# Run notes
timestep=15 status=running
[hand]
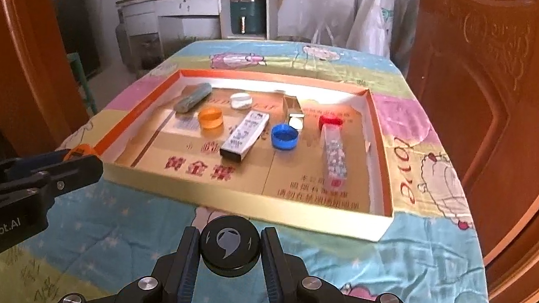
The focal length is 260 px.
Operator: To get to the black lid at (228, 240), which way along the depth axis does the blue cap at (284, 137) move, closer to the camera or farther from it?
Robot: closer
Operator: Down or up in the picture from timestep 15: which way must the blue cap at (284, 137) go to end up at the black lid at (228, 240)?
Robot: down
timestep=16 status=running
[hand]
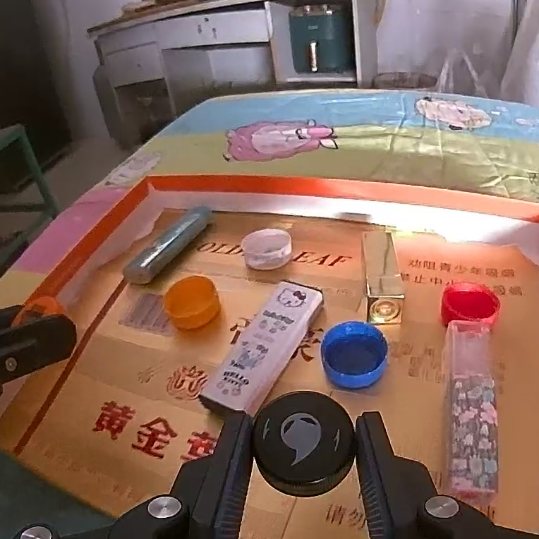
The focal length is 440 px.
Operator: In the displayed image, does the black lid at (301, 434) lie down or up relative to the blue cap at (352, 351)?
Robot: down
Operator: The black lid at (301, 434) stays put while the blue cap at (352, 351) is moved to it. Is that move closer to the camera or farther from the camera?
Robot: closer
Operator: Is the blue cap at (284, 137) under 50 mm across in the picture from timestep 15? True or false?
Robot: True
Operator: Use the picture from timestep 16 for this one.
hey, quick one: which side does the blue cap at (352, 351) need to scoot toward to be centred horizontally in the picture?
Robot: left
